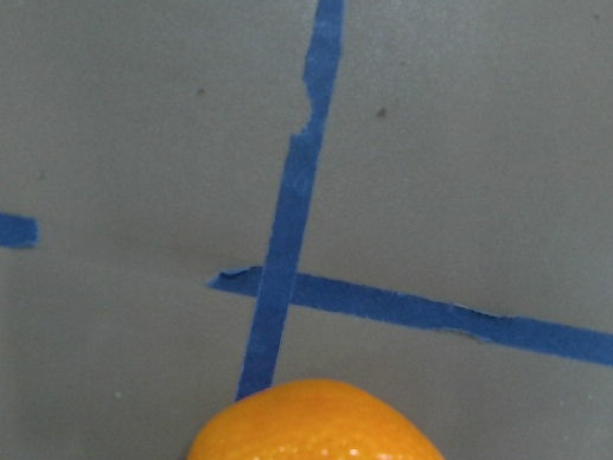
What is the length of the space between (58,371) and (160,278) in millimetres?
40

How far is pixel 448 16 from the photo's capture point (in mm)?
168

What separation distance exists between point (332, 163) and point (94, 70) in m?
0.08

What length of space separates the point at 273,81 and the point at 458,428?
0.12m

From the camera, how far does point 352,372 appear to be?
166 mm

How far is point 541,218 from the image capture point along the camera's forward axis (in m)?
0.17

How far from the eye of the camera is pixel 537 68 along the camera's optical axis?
0.559 feet

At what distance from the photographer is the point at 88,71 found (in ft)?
0.52

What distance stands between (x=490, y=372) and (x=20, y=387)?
140mm

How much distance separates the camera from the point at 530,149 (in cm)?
17.0

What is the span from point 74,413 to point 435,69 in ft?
0.49

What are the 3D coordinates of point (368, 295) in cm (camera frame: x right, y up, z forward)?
(1.9, -2.0, 16.6)

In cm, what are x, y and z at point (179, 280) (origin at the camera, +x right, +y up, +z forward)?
(-3.8, -1.5, 16.1)

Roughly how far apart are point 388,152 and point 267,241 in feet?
0.15

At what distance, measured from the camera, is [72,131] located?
0.16 meters

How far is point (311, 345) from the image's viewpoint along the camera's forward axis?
16.4cm

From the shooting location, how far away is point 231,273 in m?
0.16

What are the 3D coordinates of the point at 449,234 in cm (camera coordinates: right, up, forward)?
(4.3, -0.1, 16.8)
